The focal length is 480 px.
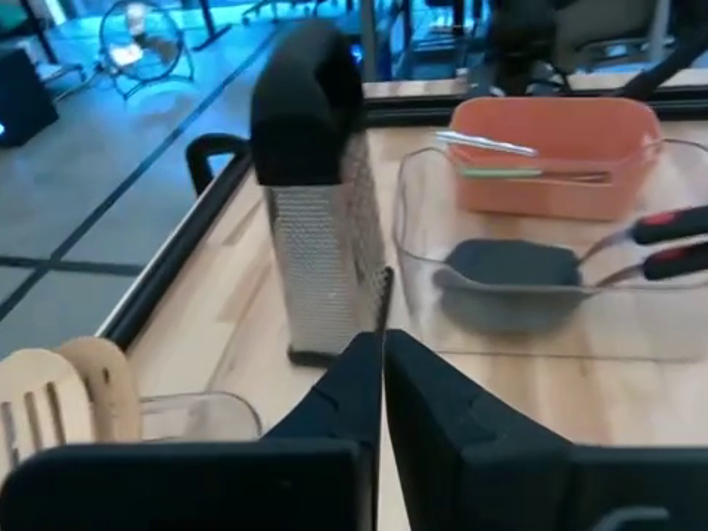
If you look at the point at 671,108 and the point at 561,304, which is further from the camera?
the point at 671,108

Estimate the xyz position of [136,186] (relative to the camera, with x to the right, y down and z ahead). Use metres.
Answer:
(-1.186, -0.429, 2.561)

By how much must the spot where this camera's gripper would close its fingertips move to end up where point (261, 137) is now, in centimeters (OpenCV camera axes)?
(-6.1, -9.4, 16.6)

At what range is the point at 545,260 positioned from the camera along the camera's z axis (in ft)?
1.524

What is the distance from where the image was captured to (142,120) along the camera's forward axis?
331.2cm

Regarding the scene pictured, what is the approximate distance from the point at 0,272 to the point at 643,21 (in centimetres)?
289.5

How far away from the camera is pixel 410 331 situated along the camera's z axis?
42.1cm

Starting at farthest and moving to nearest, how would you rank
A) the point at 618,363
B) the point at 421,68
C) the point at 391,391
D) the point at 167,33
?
the point at 167,33 → the point at 421,68 → the point at 618,363 → the point at 391,391

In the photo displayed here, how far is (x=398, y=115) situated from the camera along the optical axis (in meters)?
0.740

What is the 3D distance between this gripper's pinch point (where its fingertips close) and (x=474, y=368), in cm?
29.3

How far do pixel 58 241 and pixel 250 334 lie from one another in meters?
2.226

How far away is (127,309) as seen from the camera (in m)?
0.454

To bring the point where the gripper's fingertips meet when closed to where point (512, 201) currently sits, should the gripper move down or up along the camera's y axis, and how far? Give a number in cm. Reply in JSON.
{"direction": "up", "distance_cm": 8.9}

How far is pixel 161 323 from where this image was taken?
1.507 feet

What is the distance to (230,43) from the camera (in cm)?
447.1

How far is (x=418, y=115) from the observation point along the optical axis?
0.731 meters

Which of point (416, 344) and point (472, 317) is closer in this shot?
point (416, 344)

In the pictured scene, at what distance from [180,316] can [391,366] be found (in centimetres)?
41.7

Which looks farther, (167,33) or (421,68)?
(167,33)

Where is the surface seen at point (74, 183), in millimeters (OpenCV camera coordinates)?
(-1600, -468, 2674)

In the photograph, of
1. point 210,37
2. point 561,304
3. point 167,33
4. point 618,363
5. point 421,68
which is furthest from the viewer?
point 210,37

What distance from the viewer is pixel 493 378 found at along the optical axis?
37.3 centimetres

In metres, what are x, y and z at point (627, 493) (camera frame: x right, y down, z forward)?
(0.021, 0.017, 0.036)

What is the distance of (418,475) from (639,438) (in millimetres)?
319

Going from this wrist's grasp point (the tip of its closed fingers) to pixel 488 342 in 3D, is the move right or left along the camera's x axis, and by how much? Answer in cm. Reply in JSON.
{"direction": "right", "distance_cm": 10.5}

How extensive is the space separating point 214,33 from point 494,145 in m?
4.753

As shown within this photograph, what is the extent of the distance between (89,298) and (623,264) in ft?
6.371
